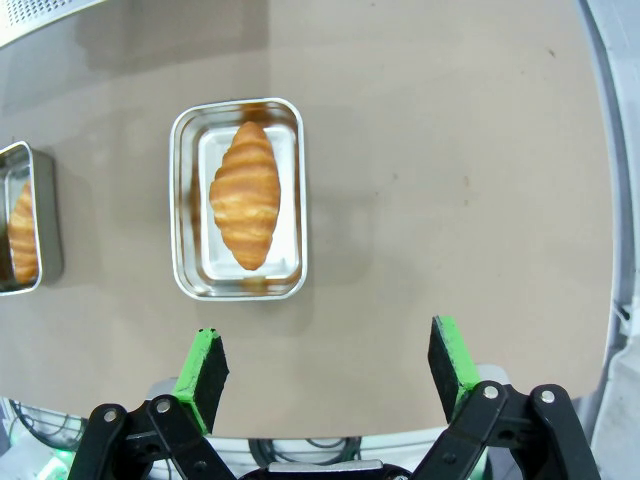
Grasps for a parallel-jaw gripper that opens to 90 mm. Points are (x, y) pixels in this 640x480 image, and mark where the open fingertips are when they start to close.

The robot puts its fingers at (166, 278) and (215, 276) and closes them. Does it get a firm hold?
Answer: No

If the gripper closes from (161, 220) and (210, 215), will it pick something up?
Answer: Yes

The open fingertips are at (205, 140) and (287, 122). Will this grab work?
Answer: No

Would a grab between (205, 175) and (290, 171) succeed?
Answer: Yes

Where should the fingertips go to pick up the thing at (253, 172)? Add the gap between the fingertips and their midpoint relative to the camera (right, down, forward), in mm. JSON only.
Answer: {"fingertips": [[206, 200], [291, 191]], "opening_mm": 87, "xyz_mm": [-72, -50, 351]}

